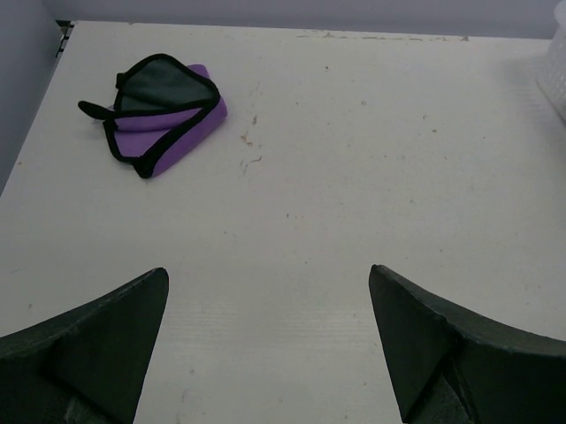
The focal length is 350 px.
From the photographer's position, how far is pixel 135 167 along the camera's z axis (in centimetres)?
43.4

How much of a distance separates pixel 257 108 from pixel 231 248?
0.22 metres

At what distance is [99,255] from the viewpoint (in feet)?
1.29

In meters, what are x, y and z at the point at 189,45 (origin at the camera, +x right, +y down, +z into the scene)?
(-0.159, -0.272, 0.548)

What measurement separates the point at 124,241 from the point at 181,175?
0.11m

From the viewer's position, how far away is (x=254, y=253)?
401mm

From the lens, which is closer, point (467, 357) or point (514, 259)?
point (467, 357)

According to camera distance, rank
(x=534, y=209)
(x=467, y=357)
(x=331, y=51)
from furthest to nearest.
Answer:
(x=331, y=51), (x=534, y=209), (x=467, y=357)

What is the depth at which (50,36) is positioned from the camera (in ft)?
1.84

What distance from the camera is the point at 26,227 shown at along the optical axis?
1.333ft

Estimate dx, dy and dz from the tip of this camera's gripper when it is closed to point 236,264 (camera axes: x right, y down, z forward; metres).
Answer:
(-0.051, 0.032, 0.246)

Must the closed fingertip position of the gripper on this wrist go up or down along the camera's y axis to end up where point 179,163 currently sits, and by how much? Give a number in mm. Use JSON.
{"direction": "up", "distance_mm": 91}

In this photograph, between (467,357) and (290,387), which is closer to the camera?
(467,357)

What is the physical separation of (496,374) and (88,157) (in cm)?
50.3

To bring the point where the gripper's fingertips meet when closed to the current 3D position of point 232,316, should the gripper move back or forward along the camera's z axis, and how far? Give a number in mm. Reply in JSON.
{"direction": "forward", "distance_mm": 221}

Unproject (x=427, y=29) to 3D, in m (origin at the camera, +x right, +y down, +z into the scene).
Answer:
(0.240, -0.320, 0.588)

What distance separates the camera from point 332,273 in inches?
15.46

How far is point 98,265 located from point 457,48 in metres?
0.62

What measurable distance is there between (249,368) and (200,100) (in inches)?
13.04

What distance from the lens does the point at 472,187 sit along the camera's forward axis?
17.65 inches

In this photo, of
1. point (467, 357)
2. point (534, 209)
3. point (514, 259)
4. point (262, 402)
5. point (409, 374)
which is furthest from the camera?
point (534, 209)

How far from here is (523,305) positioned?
38.3 cm

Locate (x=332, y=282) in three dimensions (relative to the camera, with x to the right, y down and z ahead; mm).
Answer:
(50, 76, 388)

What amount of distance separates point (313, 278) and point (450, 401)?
31.1 cm

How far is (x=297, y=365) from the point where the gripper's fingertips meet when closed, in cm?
24.0

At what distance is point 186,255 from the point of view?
0.40 meters
